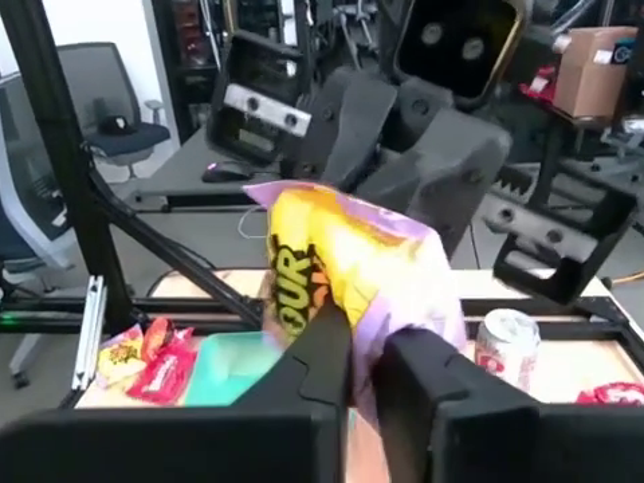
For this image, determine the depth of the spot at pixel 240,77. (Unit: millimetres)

206 mm

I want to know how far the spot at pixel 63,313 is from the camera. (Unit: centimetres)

70.3 cm

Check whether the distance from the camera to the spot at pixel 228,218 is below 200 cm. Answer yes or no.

no

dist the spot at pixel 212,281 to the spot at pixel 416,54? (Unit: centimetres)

49.7 cm

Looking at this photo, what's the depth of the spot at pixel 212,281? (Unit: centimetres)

62.1 cm

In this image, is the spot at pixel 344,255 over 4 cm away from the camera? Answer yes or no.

yes

